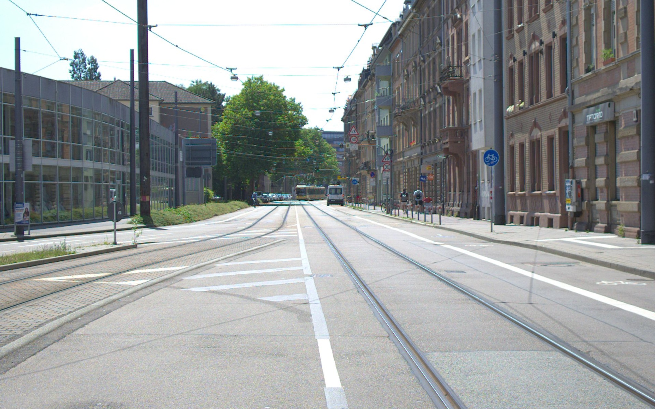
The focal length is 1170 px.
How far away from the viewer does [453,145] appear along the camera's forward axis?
214 ft

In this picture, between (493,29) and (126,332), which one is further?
(493,29)

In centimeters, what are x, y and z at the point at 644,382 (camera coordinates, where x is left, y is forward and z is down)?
(-254, 931, 144)

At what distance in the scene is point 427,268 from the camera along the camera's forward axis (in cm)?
2300

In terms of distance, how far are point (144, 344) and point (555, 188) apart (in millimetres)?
33002

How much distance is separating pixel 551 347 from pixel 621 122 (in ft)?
79.1

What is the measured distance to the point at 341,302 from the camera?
16.0m

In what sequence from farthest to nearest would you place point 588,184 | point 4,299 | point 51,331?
1. point 588,184
2. point 4,299
3. point 51,331

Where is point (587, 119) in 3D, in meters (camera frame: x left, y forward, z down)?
(-8.52, 37.91, -2.61)

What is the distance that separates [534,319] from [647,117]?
18.3 metres

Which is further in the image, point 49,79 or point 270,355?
point 49,79

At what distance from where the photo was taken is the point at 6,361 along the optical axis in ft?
34.2

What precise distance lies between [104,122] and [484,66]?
21.5 metres

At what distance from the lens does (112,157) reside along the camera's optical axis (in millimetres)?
65879

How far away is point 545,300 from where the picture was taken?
54.1 ft

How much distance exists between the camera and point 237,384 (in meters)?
9.27

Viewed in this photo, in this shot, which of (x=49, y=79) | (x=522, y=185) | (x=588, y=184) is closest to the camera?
(x=588, y=184)

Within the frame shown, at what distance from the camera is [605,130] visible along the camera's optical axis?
36678 mm

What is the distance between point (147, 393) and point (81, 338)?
3479 mm

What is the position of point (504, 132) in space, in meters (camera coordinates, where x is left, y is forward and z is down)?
(-7.37, 48.02, -2.78)

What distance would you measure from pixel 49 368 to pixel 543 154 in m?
36.9

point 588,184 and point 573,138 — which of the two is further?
point 573,138

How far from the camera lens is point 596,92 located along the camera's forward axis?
3656cm
